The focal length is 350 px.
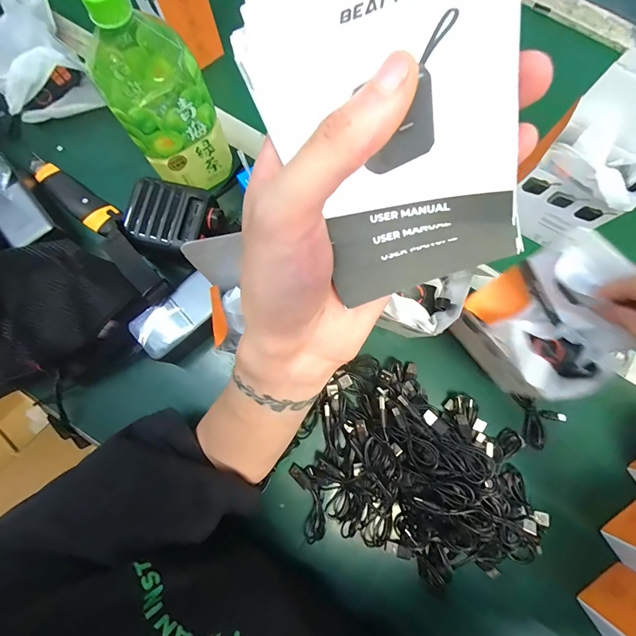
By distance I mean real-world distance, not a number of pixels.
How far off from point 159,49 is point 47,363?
0.33 metres

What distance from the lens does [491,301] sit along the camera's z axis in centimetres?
30.9

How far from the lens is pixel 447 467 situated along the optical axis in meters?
0.34

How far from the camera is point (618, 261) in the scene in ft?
0.75

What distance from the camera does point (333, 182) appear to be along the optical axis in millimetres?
112

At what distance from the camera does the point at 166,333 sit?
0.37m

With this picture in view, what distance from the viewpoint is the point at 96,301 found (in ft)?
1.15

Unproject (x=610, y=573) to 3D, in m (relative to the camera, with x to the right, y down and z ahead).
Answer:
(0.309, 0.270, 0.367)

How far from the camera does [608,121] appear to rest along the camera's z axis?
1.064 feet

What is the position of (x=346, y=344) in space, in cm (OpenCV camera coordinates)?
(1.3, 1.2, 16.1)

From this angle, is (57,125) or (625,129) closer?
(625,129)

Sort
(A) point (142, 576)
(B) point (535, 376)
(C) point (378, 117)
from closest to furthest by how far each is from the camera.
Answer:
(C) point (378, 117), (A) point (142, 576), (B) point (535, 376)

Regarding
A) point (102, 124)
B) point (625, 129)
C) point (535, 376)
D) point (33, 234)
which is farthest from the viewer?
point (102, 124)

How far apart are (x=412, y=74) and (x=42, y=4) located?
1.908ft

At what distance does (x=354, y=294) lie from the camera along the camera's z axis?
0.15 metres

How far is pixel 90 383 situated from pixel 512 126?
0.45 metres

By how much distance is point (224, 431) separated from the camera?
0.27m

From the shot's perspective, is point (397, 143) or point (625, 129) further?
point (625, 129)

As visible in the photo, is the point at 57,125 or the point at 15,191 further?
the point at 57,125

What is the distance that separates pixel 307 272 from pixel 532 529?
395 mm

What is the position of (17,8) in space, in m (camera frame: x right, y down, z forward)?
(-0.376, -0.387, 0.434)

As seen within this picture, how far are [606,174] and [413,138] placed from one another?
30.1cm

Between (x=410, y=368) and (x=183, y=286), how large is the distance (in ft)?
0.90
